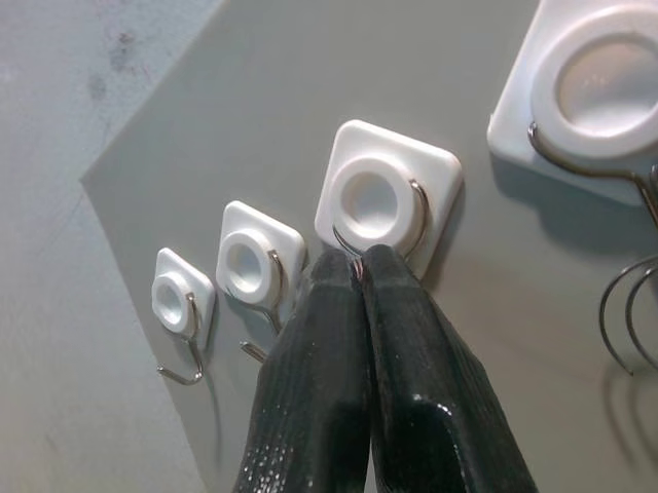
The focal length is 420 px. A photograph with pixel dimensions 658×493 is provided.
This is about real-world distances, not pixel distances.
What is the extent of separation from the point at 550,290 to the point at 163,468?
0.756ft

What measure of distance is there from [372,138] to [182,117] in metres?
0.096

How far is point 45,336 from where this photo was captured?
31.1 centimetres

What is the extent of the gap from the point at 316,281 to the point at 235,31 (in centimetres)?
11.3

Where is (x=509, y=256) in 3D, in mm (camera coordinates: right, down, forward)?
(46, 4, 106)

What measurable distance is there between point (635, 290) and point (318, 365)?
75mm

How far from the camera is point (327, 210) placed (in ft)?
0.433

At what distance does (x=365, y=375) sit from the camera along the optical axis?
0.199ft

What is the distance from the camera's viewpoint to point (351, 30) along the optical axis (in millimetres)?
121

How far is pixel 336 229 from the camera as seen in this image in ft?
0.415

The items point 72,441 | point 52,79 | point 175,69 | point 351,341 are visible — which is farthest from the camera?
point 72,441

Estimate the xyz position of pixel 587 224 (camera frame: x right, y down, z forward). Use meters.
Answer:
(0.059, -0.004, 0.094)

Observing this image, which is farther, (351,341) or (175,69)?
(175,69)

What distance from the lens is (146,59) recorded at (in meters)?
0.186

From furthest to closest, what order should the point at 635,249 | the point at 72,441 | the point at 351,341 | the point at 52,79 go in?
1. the point at 72,441
2. the point at 52,79
3. the point at 635,249
4. the point at 351,341

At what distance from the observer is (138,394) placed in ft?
0.770

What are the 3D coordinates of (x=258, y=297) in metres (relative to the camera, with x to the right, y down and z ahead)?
(-0.026, 0.020, 0.153)

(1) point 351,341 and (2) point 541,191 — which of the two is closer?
(1) point 351,341

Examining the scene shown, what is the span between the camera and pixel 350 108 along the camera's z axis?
12.6cm

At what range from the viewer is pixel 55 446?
1.138 ft

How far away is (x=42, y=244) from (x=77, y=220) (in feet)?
0.202

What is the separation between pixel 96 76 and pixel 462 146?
0.643 ft
